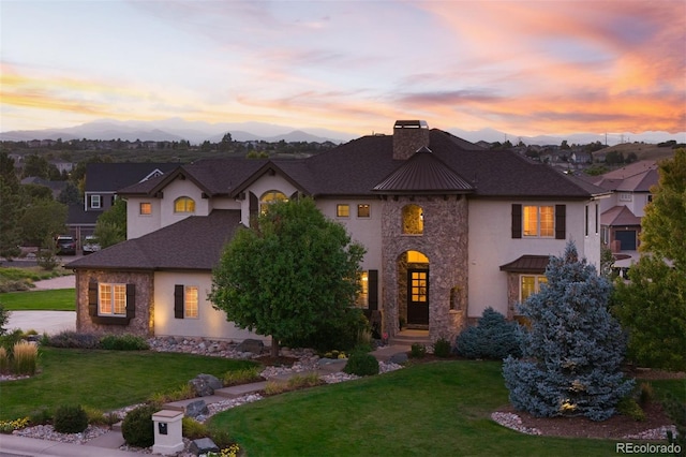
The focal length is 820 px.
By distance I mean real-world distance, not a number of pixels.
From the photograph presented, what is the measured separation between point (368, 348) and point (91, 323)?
11.8m

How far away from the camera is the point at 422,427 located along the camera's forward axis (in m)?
21.7

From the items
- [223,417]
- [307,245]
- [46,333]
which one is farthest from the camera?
[46,333]

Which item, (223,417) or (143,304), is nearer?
(223,417)

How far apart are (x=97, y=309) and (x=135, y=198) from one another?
694 cm

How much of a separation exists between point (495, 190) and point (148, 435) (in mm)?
18595

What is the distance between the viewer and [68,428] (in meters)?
20.5

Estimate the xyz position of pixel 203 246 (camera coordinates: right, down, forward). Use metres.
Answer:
(-5.84, 0.74, 34.31)

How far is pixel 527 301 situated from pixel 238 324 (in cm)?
1080

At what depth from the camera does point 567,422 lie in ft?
72.6

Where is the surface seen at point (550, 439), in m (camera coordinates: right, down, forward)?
(5.21, 5.29, 20.66)

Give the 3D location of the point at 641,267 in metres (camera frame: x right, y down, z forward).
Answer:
(8.21, 1.08, 22.59)

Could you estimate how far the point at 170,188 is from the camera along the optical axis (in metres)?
37.8

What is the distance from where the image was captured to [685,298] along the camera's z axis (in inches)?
840

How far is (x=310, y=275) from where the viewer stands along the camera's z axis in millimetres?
28406

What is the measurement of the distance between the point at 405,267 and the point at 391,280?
2.05 metres

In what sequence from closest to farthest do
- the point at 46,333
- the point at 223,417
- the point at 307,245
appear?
the point at 223,417
the point at 307,245
the point at 46,333

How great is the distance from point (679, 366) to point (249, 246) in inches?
564

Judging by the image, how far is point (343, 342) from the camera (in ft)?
102

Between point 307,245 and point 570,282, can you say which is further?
point 307,245

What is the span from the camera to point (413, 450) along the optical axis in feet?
65.0

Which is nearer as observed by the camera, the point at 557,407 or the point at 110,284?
the point at 557,407

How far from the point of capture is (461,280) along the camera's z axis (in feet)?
108
